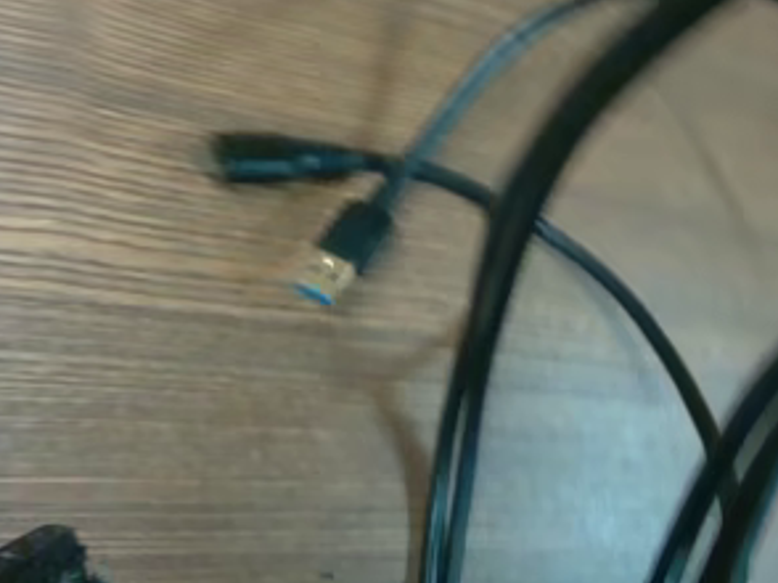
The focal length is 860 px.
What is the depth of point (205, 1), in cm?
24.2
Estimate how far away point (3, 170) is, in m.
0.214
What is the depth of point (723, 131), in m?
0.337
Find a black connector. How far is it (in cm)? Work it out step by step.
Location: (258, 157)
Endpoints: (213, 159), (363, 159)
Size in the image = 363 − 213 = 150 px
Real size ≈ 4.4 cm
Depth = focal length × real size ÷ size in the image = 860 × 4.4 ÷ 150 = 25.2 cm
